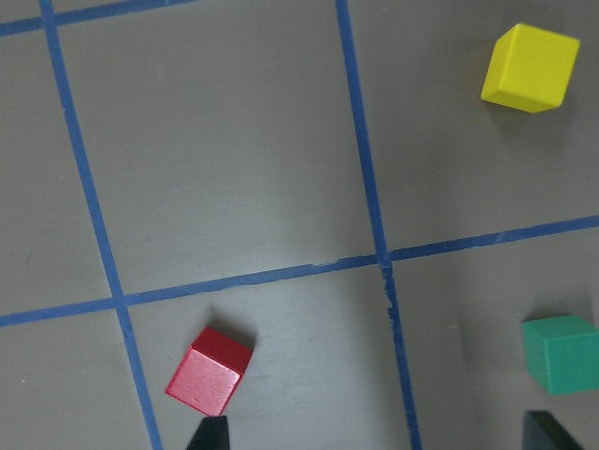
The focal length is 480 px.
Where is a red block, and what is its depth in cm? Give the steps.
Location: (209, 374)
Endpoints: (191, 406), (228, 339)
Span in pixels = sqrt((228 - 191)**2 + (406 - 339)**2) = 77 px
True span ~ 6.1 cm
Distance from the camera = focal length * true span / span in pixels = 480 * 6.1 / 77 = 38.0 cm
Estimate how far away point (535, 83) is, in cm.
34.8
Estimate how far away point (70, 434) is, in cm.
43.2
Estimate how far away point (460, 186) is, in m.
0.399
